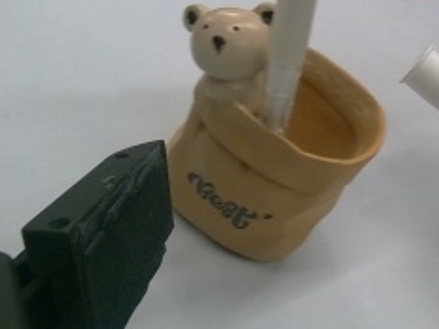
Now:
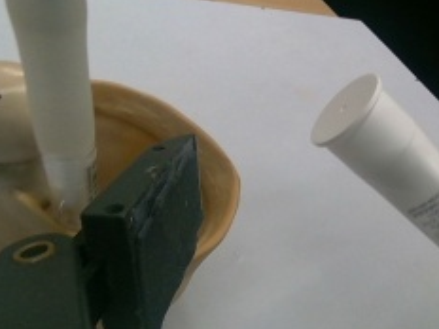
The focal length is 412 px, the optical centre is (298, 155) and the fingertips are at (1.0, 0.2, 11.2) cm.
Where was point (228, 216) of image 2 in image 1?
[377, 141]
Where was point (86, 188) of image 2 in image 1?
[292, 97]
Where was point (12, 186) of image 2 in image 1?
[234, 98]
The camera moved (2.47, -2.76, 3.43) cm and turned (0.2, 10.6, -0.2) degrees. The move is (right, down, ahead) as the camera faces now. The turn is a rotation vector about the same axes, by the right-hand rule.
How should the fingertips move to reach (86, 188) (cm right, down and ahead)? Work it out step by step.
Match in image 1: (292, 97)
Lens distortion: small
Without the rotation = (292, 97) rotated by (-0.2, -10.6, 0.2) degrees = (215, 97)
Parallax in x = 215 - 86 = 129 px
Pixels from centre = 215 - 298 = -83 px
Depth = (focal length * move right - pixels from centre * move ahead) / parallax = (412 * 2.47 - (-83) * 3.43) / 129 = (1017.64 - (-284.69)) / 129 = 1302.33 / 129 = 10.1 cm
Right of the camera = (x - centre x) * depth / focal length = (86 - 298) * 10.1 / 412 = -5.2 cm
Down from the camera = (y - centre y) * depth / focal length = (188 - 155) * 10.1 / 412 = 0.8 cm
Offset = (right, down, depth) - fingertips = (-5.2, 0.8, 10.1) - (1.0, 0.2, 11.2) = (-6.2, 0.6, -1.1) cm
Between the fingers? no
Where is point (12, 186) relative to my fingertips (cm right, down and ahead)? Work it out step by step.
Match in image 1: (234, 98)
Lens distortion: small
Without the rotation = (234, 98) rotated by (-0.2, -10.6, 0.2) degrees = (153, 96)
Parallax in x = 153 - 12 = 141 px
Pixels from centre = 153 - 298 = -145 px
Depth = (focal length * move right - pixels from centre * move ahead) / parallax = (412 * 2.47 - (-145) * 3.43) / 141 = (1017.64 - (-497.35)) / 141 = 1514.99 / 141 = 10.7 cm
Right of the camera = (x - centre x) * depth / focal length = (12 - 298) * 10.7 / 412 = -7.4 cm
Down from the camera = (y - centre y) * depth / focal length = (186 - 155) * 10.7 / 412 = 0.8 cm
Offset = (right, down, depth) - fingertips = (-7.4, 0.8, 10.7) - (1.0, 0.2, 11.2) = (-8.4, 0.6, -0.5) cm
Between the fingers? no
